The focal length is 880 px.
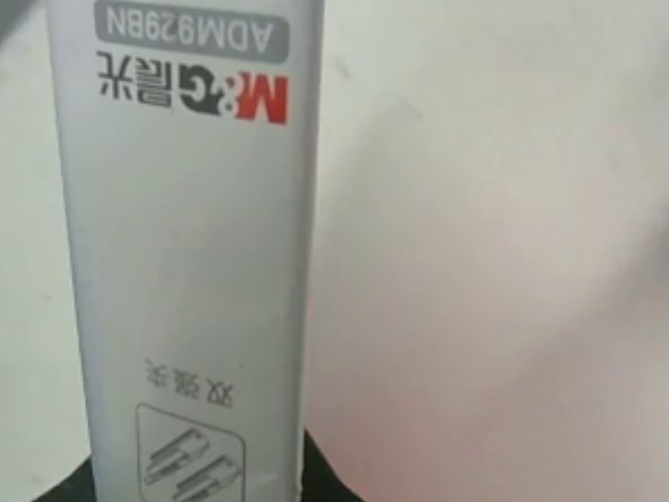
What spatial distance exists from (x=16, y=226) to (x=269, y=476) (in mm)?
455

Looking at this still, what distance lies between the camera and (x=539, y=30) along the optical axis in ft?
1.290

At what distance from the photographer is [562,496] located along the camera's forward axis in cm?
33.1

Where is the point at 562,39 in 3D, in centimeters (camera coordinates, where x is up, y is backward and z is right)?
(8.8, -38.8, 9.4)

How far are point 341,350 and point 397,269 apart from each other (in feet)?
0.141

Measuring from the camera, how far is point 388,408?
37.0cm

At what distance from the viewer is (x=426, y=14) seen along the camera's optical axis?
0.420 meters

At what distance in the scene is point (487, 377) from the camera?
1.170ft

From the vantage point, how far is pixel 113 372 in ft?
0.249

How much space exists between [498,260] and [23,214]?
0.909ft

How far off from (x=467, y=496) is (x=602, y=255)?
10.7 centimetres

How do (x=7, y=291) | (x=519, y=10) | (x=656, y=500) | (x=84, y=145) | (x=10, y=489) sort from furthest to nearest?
(x=7, y=291) → (x=10, y=489) → (x=519, y=10) → (x=656, y=500) → (x=84, y=145)

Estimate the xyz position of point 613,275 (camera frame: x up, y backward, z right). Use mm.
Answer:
(-10, -348, 106)

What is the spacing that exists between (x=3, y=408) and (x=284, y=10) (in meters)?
0.446

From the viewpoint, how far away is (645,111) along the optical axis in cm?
36.4

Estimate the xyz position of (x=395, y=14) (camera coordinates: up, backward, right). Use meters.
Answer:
(0.109, -0.427, 0.027)

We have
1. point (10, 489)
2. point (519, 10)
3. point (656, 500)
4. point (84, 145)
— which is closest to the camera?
point (84, 145)

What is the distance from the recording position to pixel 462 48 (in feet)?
1.334

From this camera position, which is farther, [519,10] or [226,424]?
[519,10]

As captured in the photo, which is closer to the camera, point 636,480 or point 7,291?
point 636,480

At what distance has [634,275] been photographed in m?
0.345

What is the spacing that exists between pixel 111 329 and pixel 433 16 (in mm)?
367

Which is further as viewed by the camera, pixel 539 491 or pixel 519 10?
pixel 519 10
